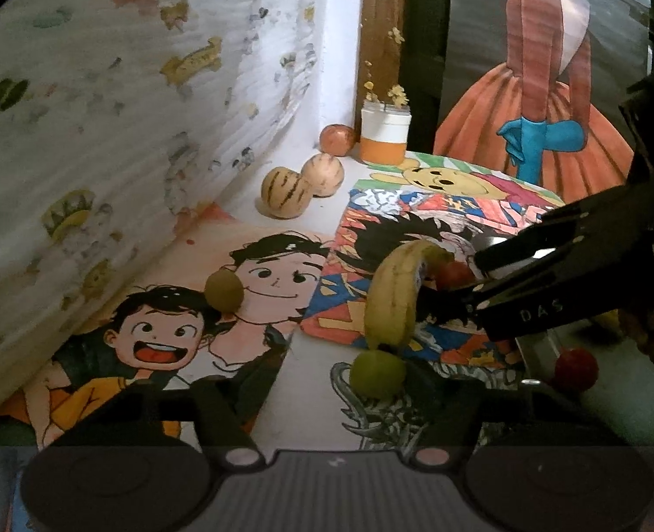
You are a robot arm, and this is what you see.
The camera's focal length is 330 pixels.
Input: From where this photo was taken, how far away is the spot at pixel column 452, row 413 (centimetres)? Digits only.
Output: 7.4
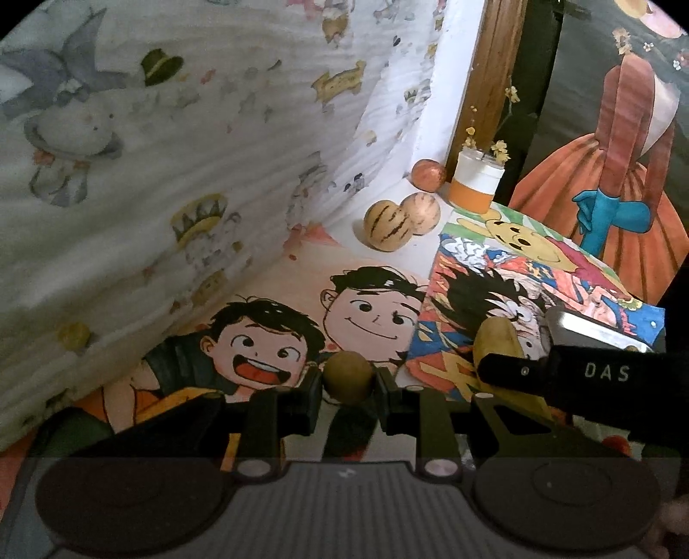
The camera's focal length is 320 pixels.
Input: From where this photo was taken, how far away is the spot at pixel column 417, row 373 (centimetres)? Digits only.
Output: 20.3
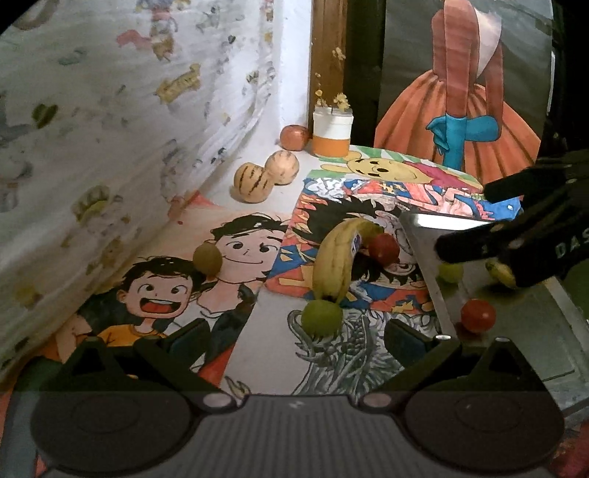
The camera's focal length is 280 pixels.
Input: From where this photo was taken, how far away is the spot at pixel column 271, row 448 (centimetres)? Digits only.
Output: 4.4
